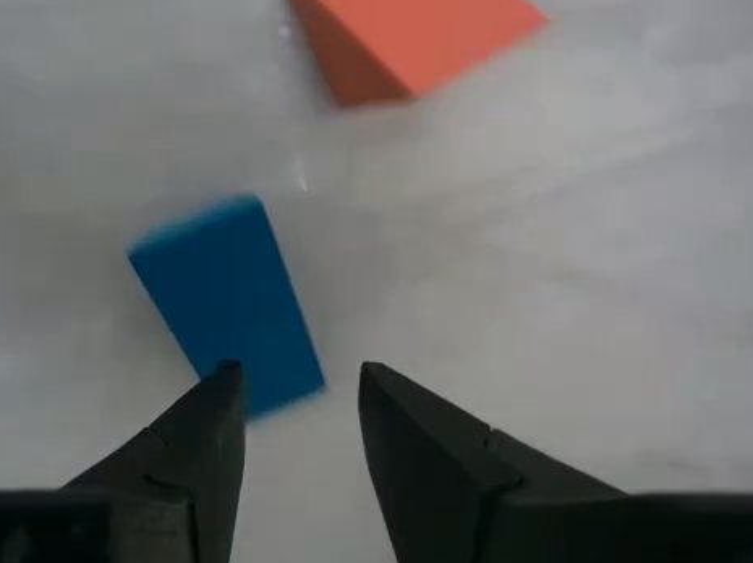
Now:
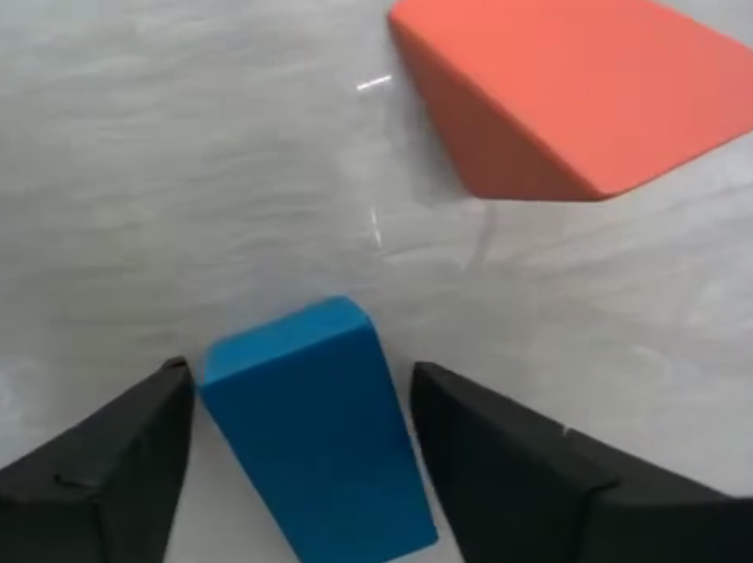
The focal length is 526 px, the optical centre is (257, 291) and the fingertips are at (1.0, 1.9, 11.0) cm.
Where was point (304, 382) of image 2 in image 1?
[215, 252]
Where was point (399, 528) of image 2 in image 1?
[291, 370]
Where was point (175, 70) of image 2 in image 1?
[100, 4]
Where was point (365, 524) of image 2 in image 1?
[268, 370]
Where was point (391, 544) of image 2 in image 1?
[289, 384]
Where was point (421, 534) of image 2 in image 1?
[312, 377]
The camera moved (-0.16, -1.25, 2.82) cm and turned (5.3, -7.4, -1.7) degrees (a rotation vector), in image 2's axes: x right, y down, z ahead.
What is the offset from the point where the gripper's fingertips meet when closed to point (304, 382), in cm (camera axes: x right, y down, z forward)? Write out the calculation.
Match in image 1: (215, 252)
Lens distortion: small
Corrected for the turn = (215, 252) rotated by (-5.3, 7.4, 1.7) degrees = (284, 301)
Shift in y = 301 - 382 = -81 px
Pixels from centre = 301 - 291 = 10 px
Depth = (focal length · move down - pixels from centre · move ahead) / shift = (526 · (-1.25) - 10 · 2.82) / (-81) = (-657.5 - 28.2) / (-81) = -685.7 / (-81) = 8.5 cm
Right of the camera = (x - centre x) · depth / focal length = (304 - 257) · 8.5 / 526 = 0.8 cm
Down from the camera = (y - centre y) · depth / focal length = (382 - 291) · 8.5 / 526 = 1.5 cm
Offset = (right, down, depth) - fingertips = (0.8, 1.5, 8.5) - (1.0, 1.9, 11.0) = (-0.2, -0.4, -2.5) cm
Between the fingers? maybe
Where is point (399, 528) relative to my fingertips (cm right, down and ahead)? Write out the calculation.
Match in image 1: (291, 370)
Lens distortion: small
Corrected for the turn = (291, 370) rotated by (-5.3, 7.4, 1.7) degrees = (358, 424)
Shift in y = 424 - 528 = -104 px
Pixels from centre = 424 - 291 = 133 px
Depth = (focal length · move down - pixels from centre · move ahead) / shift = (526 · (-1.25) - 133 · 2.82) / (-104) = (-657.5 - 375.06) / (-104) = -1032.56 / (-104) = 9.9 cm
Right of the camera = (x - centre x) · depth / focal length = (399 - 257) · 9.9 / 526 = 2.7 cm
Down from the camera = (y - centre y) · depth / focal length = (528 - 291) · 9.9 / 526 = 4.5 cm
Offset = (right, down, depth) - fingertips = (2.7, 4.5, 9.9) - (1.0, 1.9, 11.0) = (1.7, 2.6, -1.1) cm
Between the fingers? no
